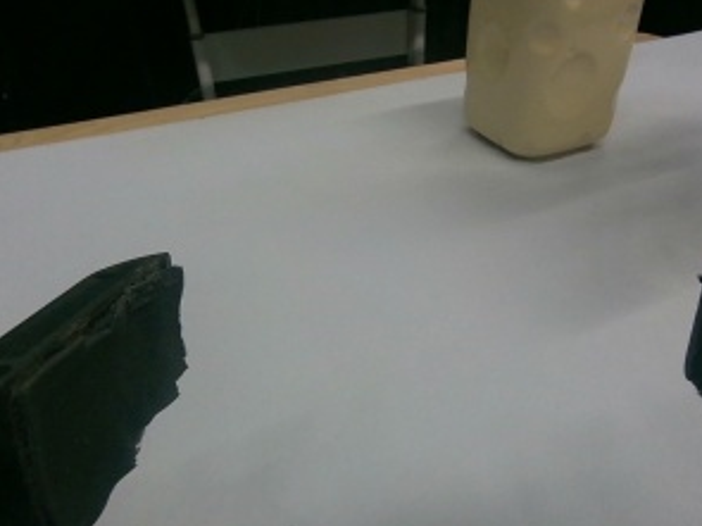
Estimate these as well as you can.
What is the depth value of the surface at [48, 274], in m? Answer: About 0.258 m.
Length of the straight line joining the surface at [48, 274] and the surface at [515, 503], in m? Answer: About 0.231 m.
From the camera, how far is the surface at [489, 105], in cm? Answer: About 33.2 cm.
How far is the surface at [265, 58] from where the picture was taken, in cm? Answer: About 171.2 cm.
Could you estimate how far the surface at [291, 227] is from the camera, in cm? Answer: About 28.1 cm.
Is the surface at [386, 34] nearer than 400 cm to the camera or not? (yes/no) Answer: Yes.
